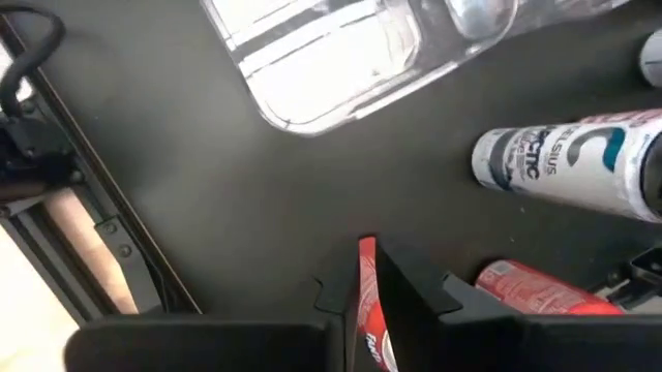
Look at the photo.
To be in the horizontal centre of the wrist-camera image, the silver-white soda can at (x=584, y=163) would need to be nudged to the left.
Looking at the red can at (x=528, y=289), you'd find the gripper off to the left in this shot.
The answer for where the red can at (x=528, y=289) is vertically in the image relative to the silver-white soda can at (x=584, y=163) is down.
